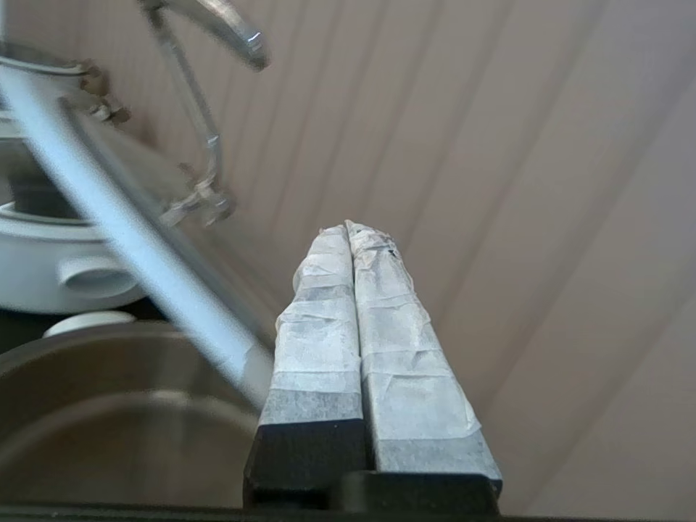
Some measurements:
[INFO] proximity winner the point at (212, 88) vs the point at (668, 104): the point at (668, 104)
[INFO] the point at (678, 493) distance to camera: 321 mm
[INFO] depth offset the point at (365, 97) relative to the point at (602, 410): 154 mm
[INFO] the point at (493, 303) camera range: 424 mm
